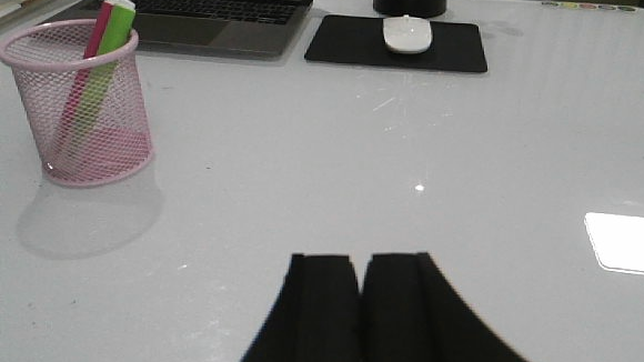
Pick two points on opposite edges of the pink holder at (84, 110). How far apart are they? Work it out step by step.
Real size ~ 12.9 cm
Opposite edges: (65, 22), (87, 186)
Size in the image = sqrt((87 - 65)**2 + (186 - 22)**2) = 165 px
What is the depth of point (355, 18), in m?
0.752
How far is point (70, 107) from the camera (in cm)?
37.6
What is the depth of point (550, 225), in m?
0.385
